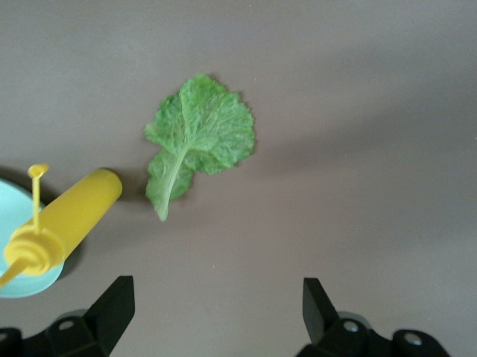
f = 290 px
In the tool frame, what's the up/down move from the current aim to the green lettuce leaf at [201, 137]? Answer in cm.

up by 8.8 cm

how much to move the arm left or right and up or down so it lines up with the yellow squeeze bottle at [62, 222]
Answer in cm.

left by 15.0 cm / up by 0.9 cm

How far forward of the tool tip is the yellow squeeze bottle at [62, 222], along the tool axis? Answer in cm.

10.1 cm

Depth of the green lettuce leaf at [201, 137] from the viewer? Answer in cm.

32.9 cm

which way to nudge the arm for the green lettuce leaf at [201, 137], left or right

left

